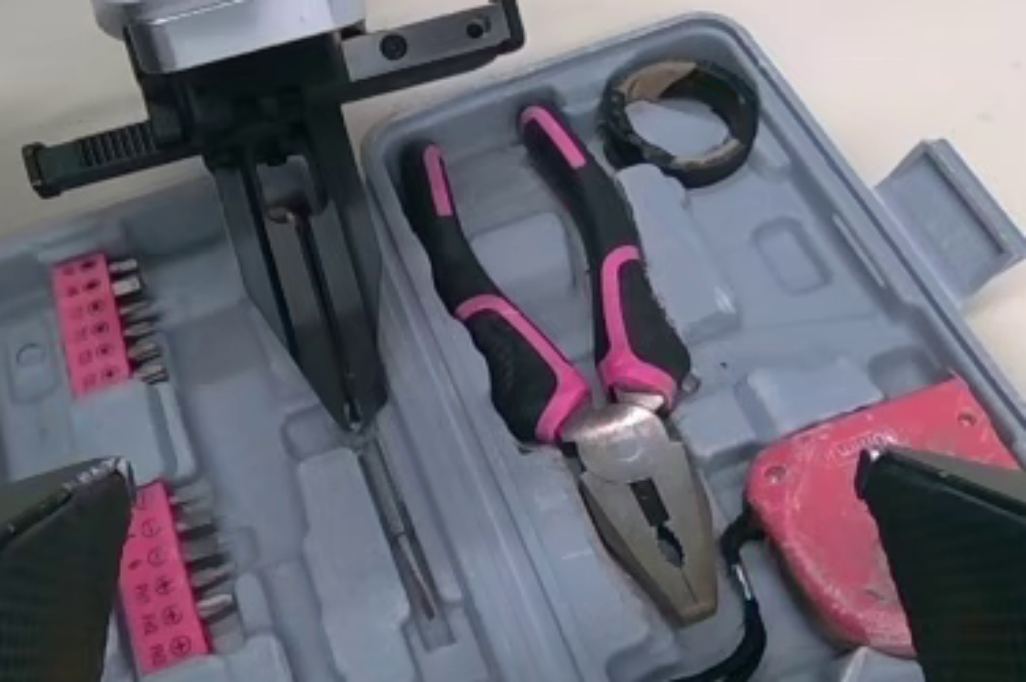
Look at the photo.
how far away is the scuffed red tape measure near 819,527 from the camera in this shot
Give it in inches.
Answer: Approx. 9.4 inches.
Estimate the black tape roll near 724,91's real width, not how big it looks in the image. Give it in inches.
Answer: Approx. 1.7 inches.
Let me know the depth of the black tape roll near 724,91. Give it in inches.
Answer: Approx. 12.2 inches.
